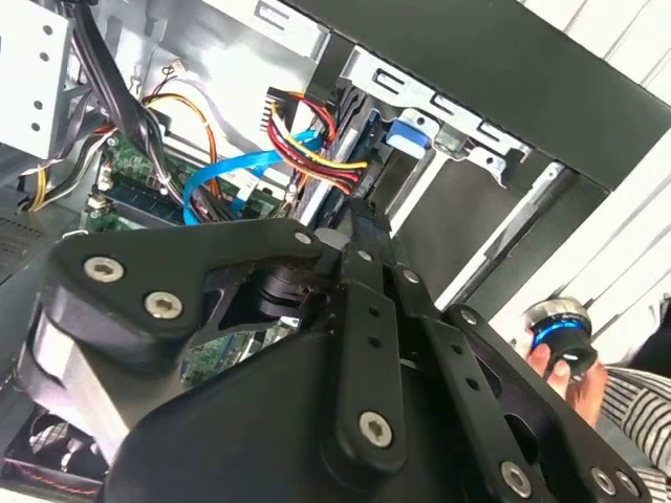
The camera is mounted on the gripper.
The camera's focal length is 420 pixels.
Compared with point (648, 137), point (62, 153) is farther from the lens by 9.3 centimeters.
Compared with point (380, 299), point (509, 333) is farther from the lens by 34.7 centimeters.
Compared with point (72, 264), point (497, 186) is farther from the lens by 16.2 centimeters.
